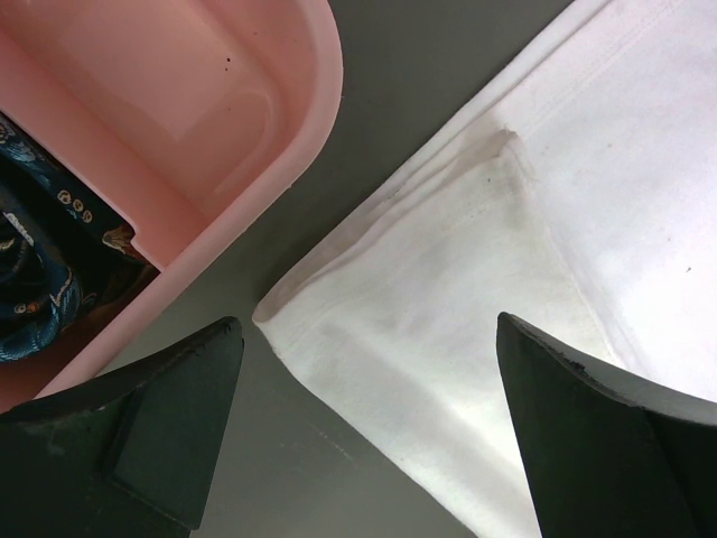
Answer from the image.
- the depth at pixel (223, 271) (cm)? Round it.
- About 18 cm.
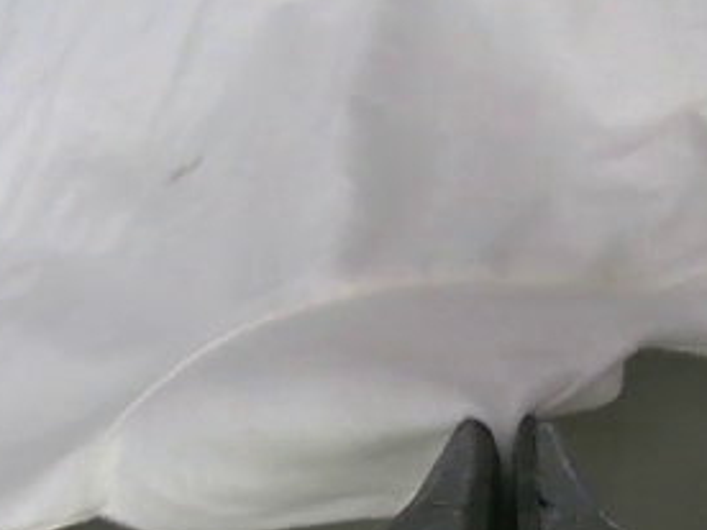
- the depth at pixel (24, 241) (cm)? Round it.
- About 47 cm.
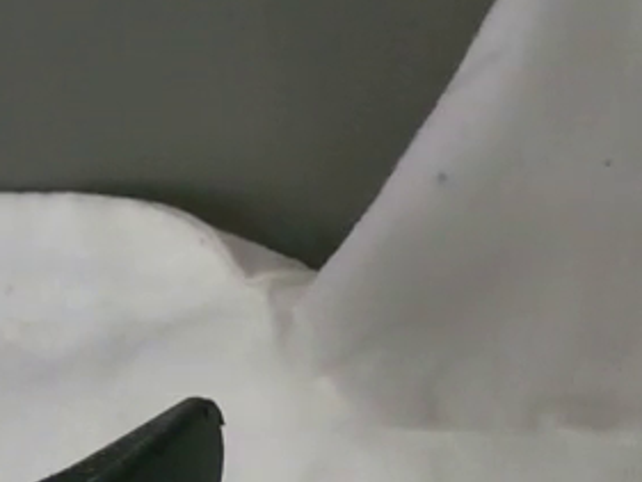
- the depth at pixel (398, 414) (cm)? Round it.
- About 19 cm.
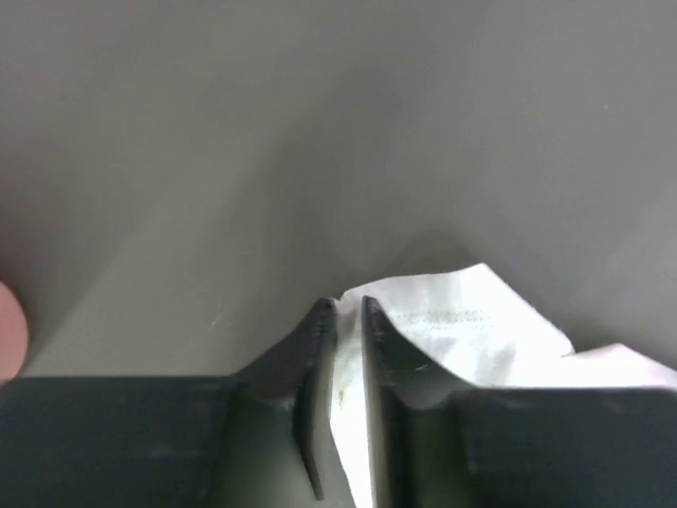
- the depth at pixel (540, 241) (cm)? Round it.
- About 16 cm.
